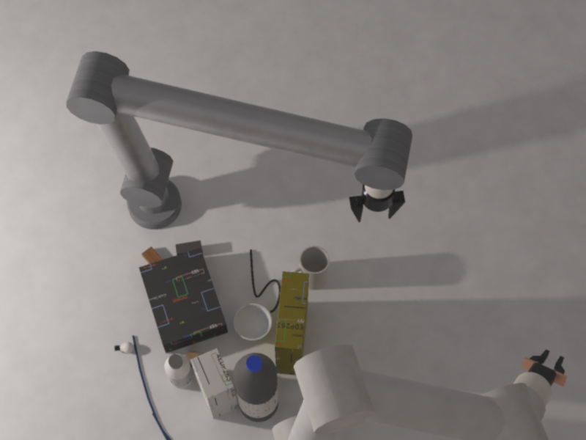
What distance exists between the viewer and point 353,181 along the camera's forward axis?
248.6 cm

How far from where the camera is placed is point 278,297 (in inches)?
92.75

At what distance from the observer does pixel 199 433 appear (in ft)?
7.32

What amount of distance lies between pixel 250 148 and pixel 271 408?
2.229 feet

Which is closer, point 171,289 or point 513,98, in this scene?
point 171,289

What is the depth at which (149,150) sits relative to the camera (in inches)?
86.83

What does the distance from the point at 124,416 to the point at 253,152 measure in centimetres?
71.5

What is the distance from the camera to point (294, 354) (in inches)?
84.29

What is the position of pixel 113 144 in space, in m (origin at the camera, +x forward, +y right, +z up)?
(2.114, -0.373, 0.158)

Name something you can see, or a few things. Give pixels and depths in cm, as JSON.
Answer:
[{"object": "bottle", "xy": [256, 386], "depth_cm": 201.5}]

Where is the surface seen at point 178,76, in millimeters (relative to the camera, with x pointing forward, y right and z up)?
(2610, -295, 368)

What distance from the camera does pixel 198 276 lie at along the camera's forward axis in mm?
2319

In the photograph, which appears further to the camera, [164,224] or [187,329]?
[164,224]

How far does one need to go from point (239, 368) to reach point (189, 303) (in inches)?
12.30

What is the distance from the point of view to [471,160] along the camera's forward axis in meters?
2.51

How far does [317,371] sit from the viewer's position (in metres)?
1.66

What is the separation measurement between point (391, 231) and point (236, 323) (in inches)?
17.10

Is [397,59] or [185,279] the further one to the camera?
[397,59]
